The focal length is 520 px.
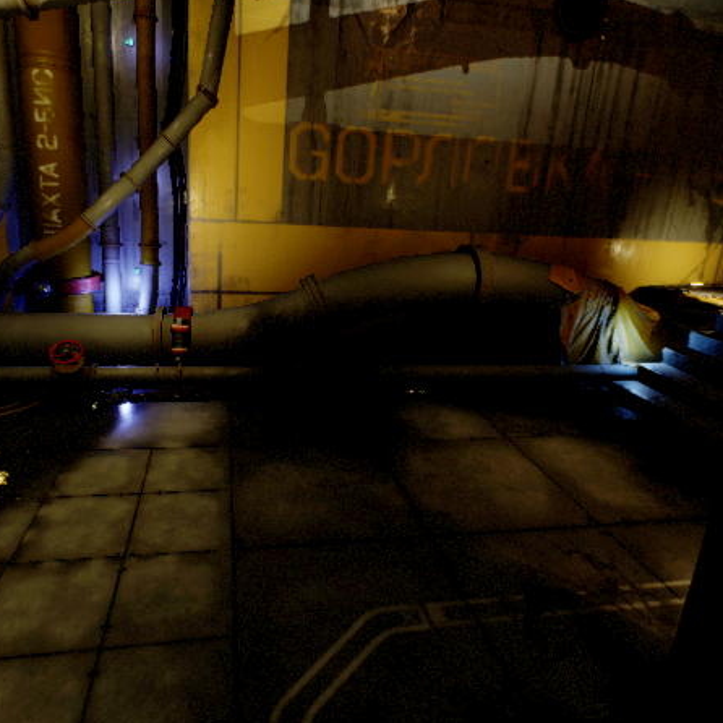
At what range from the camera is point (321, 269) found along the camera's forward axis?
25.7 feet

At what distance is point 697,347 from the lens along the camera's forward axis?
290 inches

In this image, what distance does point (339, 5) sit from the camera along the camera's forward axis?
6628 millimetres

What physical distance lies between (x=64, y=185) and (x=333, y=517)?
5.50 meters

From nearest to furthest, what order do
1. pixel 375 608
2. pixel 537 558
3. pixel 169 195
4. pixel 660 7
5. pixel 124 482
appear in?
pixel 375 608 < pixel 537 558 < pixel 124 482 < pixel 169 195 < pixel 660 7

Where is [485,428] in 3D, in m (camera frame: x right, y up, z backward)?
(1.37, -0.73, -6.16)

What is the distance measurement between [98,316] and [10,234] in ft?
6.39

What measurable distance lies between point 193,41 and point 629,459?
285 inches

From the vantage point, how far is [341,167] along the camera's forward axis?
7.38 metres

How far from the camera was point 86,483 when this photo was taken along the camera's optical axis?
14.2 feet

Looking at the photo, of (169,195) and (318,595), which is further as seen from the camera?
(169,195)

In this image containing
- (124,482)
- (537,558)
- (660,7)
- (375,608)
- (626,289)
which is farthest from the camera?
(626,289)

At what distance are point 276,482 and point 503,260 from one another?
459cm

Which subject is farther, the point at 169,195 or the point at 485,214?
the point at 485,214

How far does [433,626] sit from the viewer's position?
3.43m

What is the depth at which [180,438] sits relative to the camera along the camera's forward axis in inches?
206

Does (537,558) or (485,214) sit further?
(485,214)

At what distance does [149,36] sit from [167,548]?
627 centimetres

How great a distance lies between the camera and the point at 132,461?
474cm

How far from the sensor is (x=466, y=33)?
7180mm

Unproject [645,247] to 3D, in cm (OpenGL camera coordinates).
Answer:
(477, 199, -915)

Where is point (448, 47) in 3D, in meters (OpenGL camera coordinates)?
(1.22, 4.50, -7.19)

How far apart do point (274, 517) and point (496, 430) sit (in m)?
2.97
